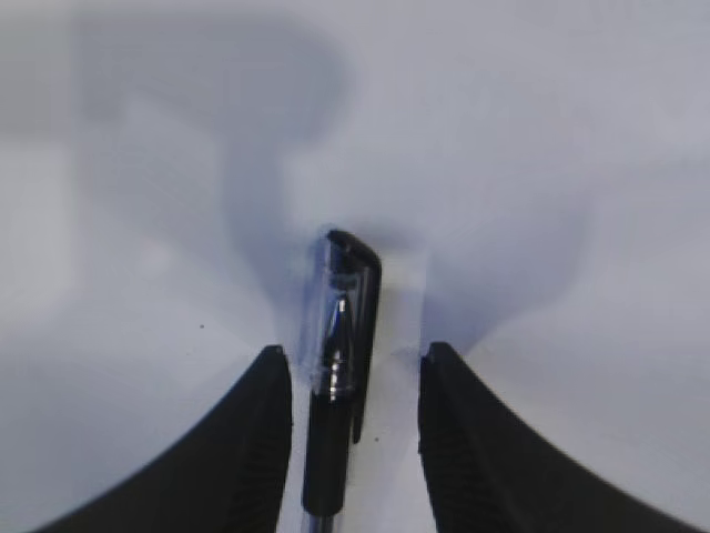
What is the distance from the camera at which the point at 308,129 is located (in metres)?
0.121

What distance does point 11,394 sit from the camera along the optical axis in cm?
14.9

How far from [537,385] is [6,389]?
0.139m

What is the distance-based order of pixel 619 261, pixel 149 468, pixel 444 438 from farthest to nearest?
1. pixel 619 261
2. pixel 444 438
3. pixel 149 468

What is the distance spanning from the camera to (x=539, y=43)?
110mm

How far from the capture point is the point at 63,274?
13.8 centimetres

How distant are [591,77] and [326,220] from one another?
2.47 inches

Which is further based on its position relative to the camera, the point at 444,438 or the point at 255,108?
the point at 255,108

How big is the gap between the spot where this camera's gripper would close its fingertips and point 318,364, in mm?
9

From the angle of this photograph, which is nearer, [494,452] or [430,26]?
[494,452]

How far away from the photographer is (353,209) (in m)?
0.123

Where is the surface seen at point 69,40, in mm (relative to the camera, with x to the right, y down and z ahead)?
(-65, -46, 124)

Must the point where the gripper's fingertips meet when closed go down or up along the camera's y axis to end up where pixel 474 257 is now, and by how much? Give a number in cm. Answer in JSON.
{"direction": "up", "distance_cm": 2.3}

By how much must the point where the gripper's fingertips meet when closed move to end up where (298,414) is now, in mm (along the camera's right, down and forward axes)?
(-13, 17, 16)

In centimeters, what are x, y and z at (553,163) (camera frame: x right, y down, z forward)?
(4.1, -1.7, 11.5)

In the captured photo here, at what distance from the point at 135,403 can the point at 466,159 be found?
104mm

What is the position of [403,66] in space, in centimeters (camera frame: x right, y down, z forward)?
(1.0, -3.8, 11.5)

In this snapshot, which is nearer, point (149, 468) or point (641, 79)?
point (149, 468)

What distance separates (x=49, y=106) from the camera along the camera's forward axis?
12.9 centimetres

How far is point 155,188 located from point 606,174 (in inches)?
3.95

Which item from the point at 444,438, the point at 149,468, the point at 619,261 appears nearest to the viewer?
the point at 149,468

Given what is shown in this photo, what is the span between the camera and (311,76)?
0.388 feet

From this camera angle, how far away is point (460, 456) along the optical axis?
0.273 feet

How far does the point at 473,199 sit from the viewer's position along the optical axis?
0.119 m

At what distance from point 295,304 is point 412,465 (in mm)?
50

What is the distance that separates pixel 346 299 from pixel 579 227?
53 millimetres

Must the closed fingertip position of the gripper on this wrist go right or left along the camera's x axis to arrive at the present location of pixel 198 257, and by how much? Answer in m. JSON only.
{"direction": "left", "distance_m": 0.037}
